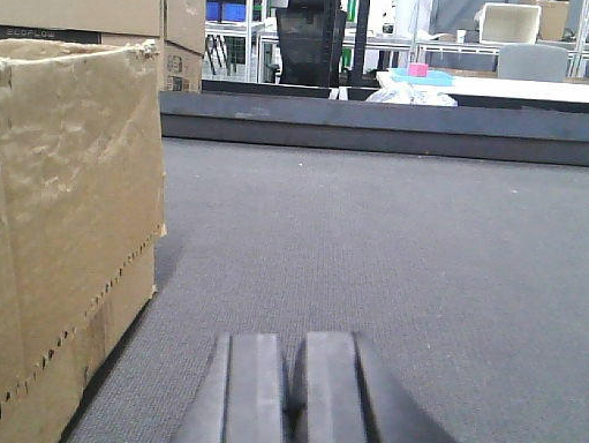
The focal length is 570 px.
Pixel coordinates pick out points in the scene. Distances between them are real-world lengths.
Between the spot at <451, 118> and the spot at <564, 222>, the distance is 16in.
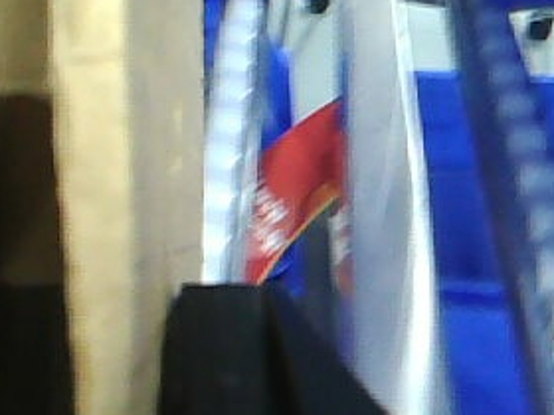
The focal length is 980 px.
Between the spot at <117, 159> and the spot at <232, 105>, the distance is 21in.
